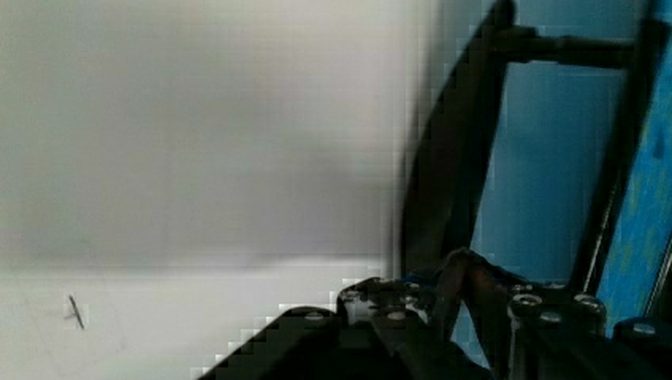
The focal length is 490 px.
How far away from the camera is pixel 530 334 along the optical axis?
0.386 ft

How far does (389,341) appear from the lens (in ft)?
0.317

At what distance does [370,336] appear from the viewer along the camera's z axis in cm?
10.7

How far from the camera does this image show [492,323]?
14.3cm

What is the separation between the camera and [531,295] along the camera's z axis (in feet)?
0.421

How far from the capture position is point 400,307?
11.6cm

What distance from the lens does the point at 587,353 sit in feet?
0.302
